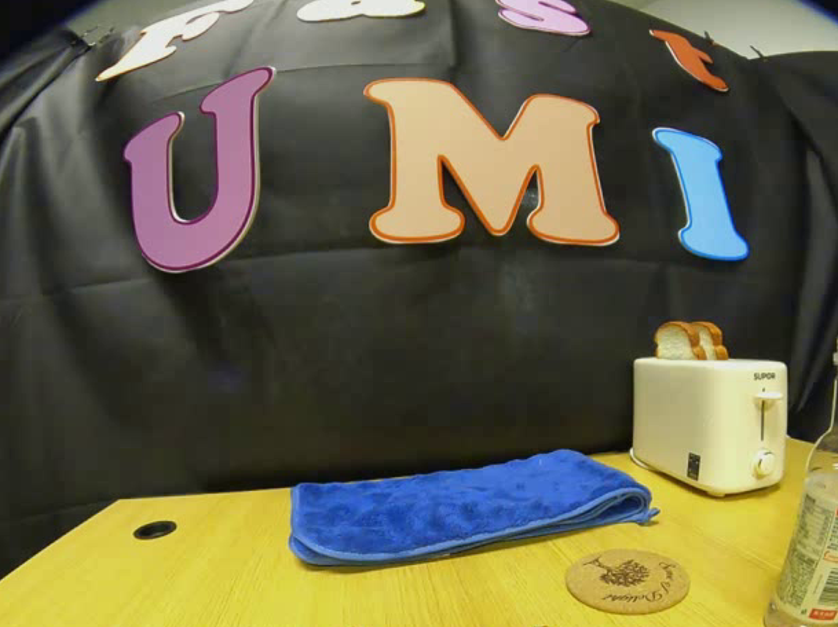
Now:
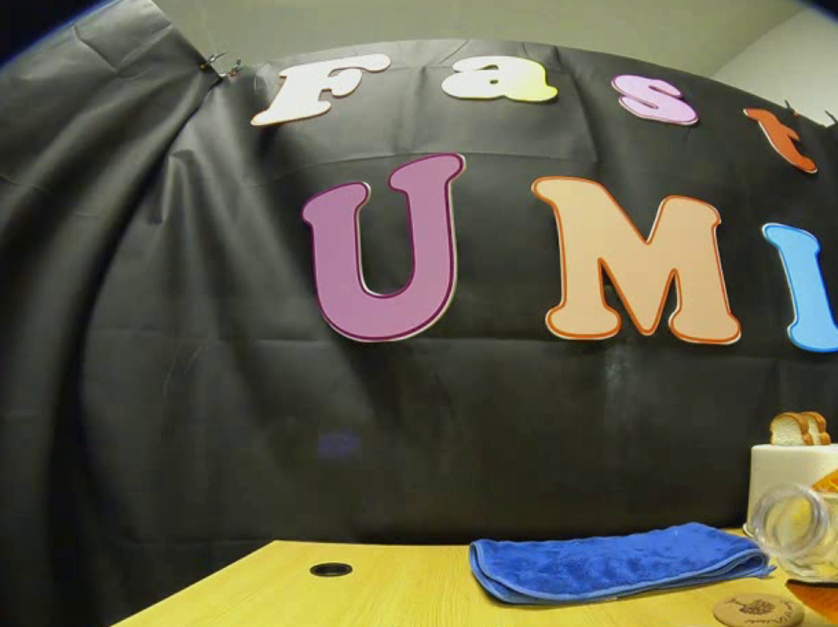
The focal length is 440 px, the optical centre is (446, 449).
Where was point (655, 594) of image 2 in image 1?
[500, 548]
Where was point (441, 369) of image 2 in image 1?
[256, 291]
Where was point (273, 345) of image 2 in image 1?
[91, 291]
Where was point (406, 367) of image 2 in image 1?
[220, 294]
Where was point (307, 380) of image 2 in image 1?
[123, 324]
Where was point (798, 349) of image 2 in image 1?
[691, 255]
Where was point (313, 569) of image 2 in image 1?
[137, 532]
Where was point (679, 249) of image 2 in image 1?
[543, 145]
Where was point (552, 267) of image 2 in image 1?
[382, 169]
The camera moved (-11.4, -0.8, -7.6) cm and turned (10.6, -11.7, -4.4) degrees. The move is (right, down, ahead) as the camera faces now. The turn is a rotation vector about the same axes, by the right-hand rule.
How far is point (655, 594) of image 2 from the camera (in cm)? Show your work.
In image 1: (500, 548)
Lens distortion: too large to triangulate
Estimated depth ≈ 40.9 cm
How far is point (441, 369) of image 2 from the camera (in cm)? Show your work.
In image 1: (256, 291)
Lens distortion: too large to triangulate
Estimated depth ≈ 65.3 cm
